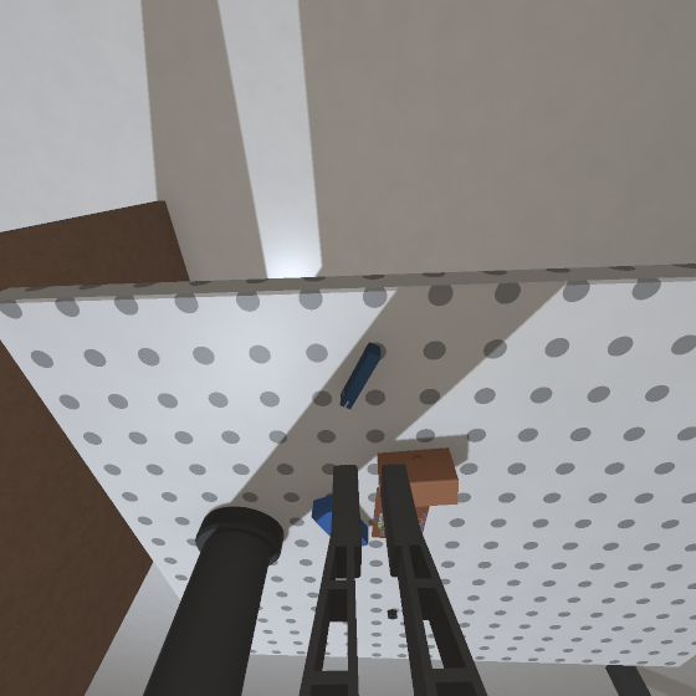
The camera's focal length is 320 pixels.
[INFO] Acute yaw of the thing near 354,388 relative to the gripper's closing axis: 66 deg
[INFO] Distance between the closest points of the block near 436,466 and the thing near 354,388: 6.7 cm
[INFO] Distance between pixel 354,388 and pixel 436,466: 10.2 cm
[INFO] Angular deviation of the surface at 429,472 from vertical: 0 deg
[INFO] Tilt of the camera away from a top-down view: 31 deg
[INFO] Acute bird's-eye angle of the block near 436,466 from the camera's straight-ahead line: 78 deg
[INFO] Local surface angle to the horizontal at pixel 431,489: 0 deg
